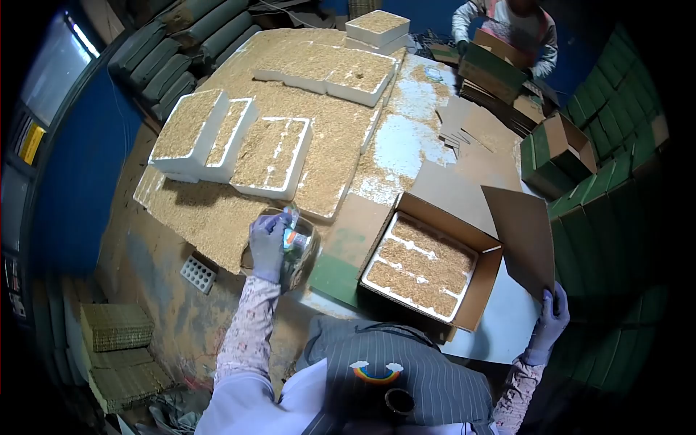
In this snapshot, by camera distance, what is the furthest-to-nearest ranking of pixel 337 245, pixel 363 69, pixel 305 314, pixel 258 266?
pixel 305 314 → pixel 363 69 → pixel 337 245 → pixel 258 266

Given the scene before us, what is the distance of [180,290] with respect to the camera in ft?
4.68

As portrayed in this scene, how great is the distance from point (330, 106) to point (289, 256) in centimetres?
51.2

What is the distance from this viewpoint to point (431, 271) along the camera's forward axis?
0.46 m

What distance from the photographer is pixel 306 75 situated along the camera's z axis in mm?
672

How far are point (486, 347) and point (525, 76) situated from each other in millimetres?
1021

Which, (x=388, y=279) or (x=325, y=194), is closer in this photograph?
(x=388, y=279)

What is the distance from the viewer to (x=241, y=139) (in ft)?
1.89

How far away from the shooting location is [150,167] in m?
0.72

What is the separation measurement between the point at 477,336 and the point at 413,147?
2.156 feet

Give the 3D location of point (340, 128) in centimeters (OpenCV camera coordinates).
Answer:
(0.7, -27.5, 67.7)

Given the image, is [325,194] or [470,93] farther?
[470,93]

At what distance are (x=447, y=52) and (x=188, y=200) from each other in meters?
2.07

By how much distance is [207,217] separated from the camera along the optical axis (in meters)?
0.62

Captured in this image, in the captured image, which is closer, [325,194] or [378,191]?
[325,194]

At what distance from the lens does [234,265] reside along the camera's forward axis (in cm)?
56.7

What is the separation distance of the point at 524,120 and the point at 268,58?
1.11 m

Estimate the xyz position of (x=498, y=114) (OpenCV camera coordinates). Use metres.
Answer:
(0.667, -0.416, 0.680)

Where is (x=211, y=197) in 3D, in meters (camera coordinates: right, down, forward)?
(-0.411, -0.053, 0.637)

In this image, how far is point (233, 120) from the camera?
0.55 meters

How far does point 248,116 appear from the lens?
581 millimetres

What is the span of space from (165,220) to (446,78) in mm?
1319

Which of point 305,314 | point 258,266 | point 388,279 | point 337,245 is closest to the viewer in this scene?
point 258,266
